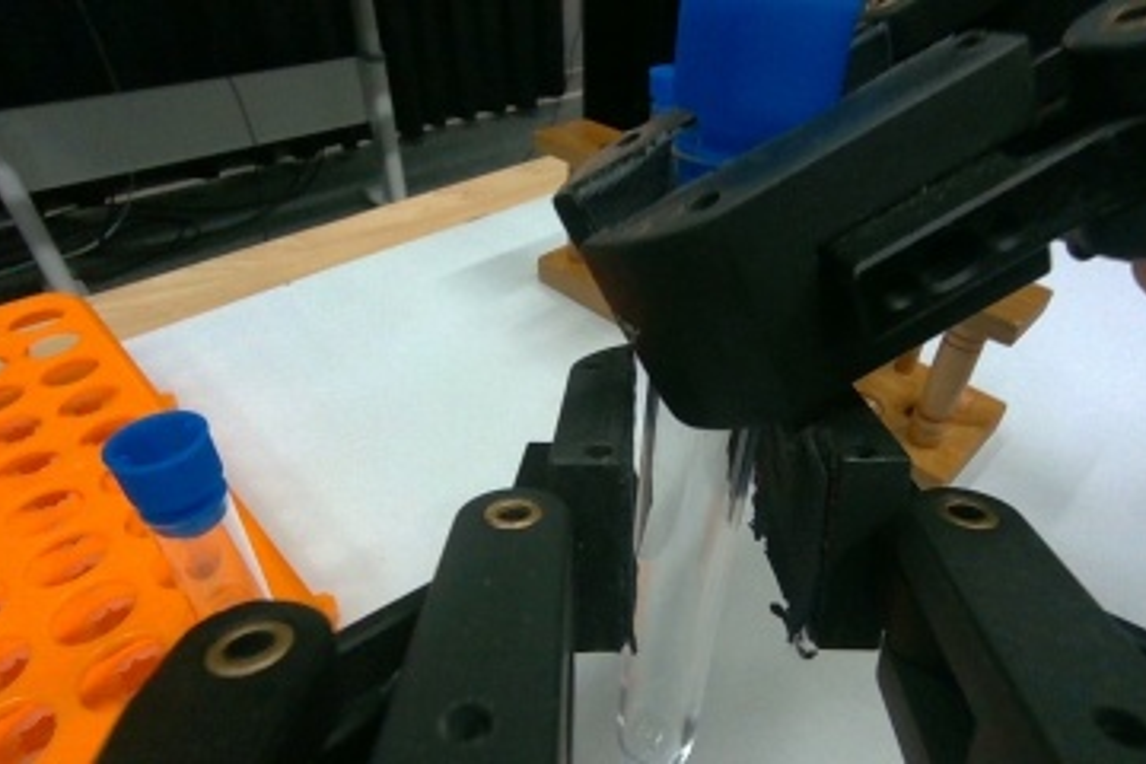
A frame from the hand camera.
Hooking the orange rack located at (74, 606) and towing it rightward across the picture would take it which way, away from the centre or toward the centre? -> toward the centre
Which side edge of the frame is the blue cap located at (163, 456) farthest from: left or right? -> right
Would someone who claims the blue cap located at (163, 456) lies left of the image centre be mistaken? -> no
